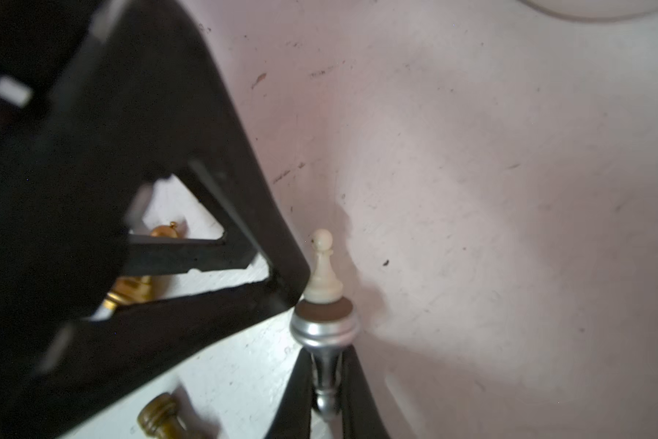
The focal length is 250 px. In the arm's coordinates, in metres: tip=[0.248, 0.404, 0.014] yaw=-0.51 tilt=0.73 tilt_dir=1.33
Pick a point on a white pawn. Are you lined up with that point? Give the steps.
White pawn: at (323, 288)
Spot straight below the gripper: (329, 358)
Error right in the image ≈ -0.001 m
Error up in the image ≈ 0.025 m
Image right, in the arm's axes = (cos(yaw), sin(yaw)) = (cos(-0.51), sin(-0.51)) = (0.873, -0.488)
Image up, in the arm's axes = (-sin(yaw), cos(yaw)) = (0.488, 0.873)
Move = error right × image right + error up × image up = -0.001 × (0.873, -0.488) + 0.025 × (0.488, 0.873) = (0.011, 0.022) m
New position = tip + move = (0.248, 0.404) + (0.011, 0.022) = (0.259, 0.426) m
Distance to move = √(0.011² + 0.022²) = 0.025 m
Lined up (within 0.02 m)? 0.025 ≥ 0.02, so no
